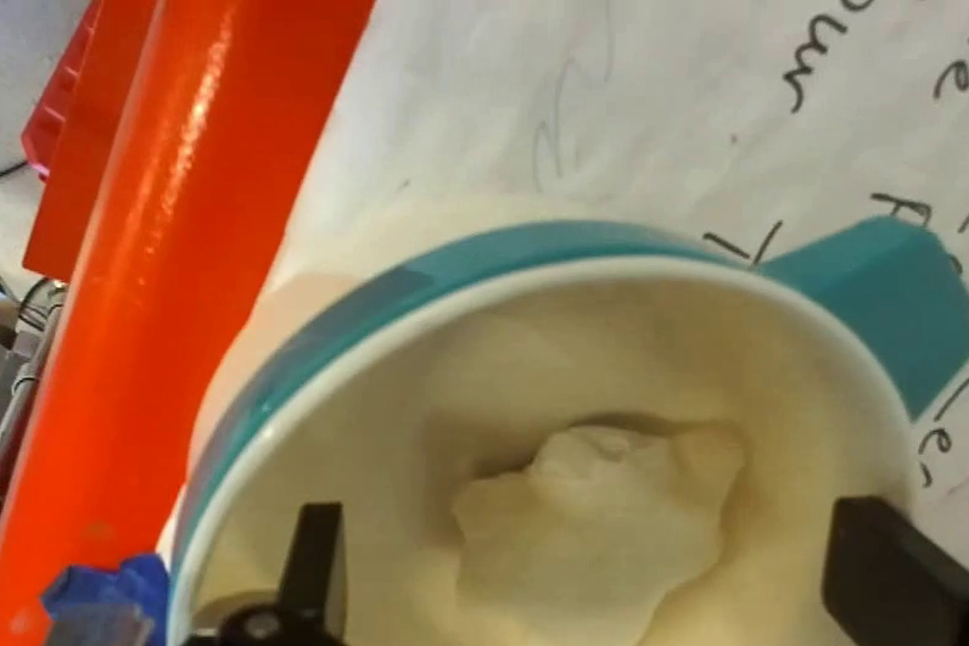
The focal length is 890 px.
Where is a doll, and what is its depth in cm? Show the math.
Position in the image: (597, 548)
Edge pixels: (489, 636), (668, 436)
Size in pixels = √((668 - 489)² + (636 - 436)²) = 268 px
Physical size ≈ 5.9 cm
Distance from the camera = focal length × physical size / size in pixels = 890 × 5.9 / 268 = 19.6 cm
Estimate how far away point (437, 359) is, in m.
0.17
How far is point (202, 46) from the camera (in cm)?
15.6
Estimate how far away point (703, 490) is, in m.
0.19
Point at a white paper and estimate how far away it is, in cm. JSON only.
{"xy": [455, 134], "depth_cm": 16.2}
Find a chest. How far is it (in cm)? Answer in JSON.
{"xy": [138, 329], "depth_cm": 17.6}
